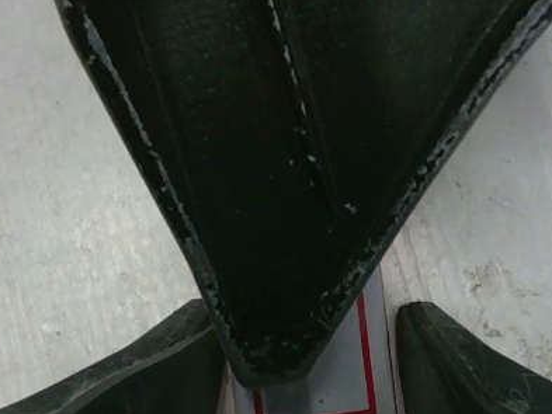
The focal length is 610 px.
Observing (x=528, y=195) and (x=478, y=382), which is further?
(x=528, y=195)

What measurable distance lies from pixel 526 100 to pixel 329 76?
9.3 centimetres

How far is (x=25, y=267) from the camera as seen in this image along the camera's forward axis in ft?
0.52

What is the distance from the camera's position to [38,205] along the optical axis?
16.1 cm

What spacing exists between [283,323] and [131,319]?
0.07m

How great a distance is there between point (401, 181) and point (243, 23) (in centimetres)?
3.1

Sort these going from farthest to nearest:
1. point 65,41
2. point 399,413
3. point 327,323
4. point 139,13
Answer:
1. point 65,41
2. point 399,413
3. point 327,323
4. point 139,13

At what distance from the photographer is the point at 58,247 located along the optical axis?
0.16m

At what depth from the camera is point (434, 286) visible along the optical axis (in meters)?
0.15

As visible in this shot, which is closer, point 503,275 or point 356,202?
point 356,202

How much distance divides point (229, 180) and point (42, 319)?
9.2 centimetres

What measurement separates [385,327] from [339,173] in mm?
67

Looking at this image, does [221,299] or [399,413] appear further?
[399,413]

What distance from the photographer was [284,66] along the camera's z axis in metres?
0.08

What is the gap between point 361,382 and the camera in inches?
5.36

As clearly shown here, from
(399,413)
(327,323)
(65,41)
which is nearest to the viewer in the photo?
(327,323)

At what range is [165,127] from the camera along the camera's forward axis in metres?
0.08

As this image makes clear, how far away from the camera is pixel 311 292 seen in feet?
0.31

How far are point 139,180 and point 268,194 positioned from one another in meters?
0.08

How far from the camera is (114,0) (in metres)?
0.08

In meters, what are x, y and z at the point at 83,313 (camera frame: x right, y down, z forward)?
(-0.048, 0.027, 0.156)

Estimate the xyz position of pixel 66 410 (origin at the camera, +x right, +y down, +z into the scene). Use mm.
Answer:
(-27, 26, 80)

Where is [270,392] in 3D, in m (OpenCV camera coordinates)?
(-0.001, 0.041, 0.134)
